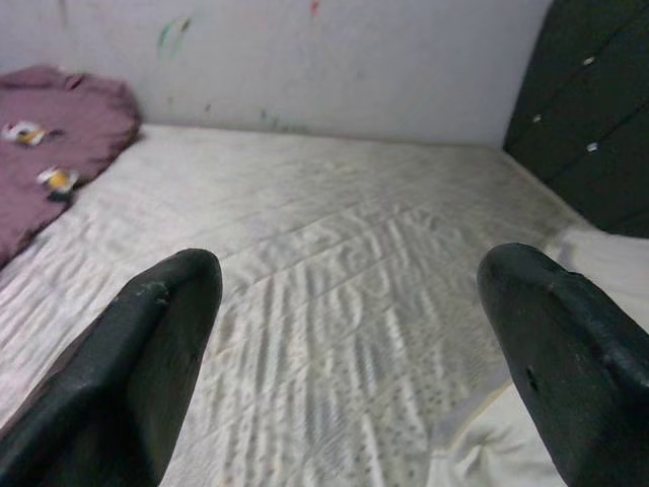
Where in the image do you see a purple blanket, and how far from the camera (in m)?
[52,132], 1.120 m

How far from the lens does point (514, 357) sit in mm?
87

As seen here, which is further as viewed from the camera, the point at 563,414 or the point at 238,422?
the point at 238,422

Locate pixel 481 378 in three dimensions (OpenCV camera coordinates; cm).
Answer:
(21.9, 19.2, 58.8)

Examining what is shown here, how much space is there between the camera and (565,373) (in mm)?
68

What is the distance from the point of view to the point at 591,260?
0.624 m

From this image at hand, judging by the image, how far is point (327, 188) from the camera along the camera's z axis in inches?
42.03

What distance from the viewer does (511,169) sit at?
1290 mm

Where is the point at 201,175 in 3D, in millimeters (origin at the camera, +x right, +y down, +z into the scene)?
(-325, -179, 1065)

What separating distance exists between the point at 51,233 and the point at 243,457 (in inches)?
24.03

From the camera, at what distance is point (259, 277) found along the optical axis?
735 millimetres

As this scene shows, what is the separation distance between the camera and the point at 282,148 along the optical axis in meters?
1.277

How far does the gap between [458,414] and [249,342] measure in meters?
0.304

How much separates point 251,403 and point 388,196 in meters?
0.678

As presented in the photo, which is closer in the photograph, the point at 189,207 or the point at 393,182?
the point at 189,207

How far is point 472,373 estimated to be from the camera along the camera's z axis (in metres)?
0.594

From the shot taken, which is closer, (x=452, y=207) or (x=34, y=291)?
(x=34, y=291)

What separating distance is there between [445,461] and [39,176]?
970mm
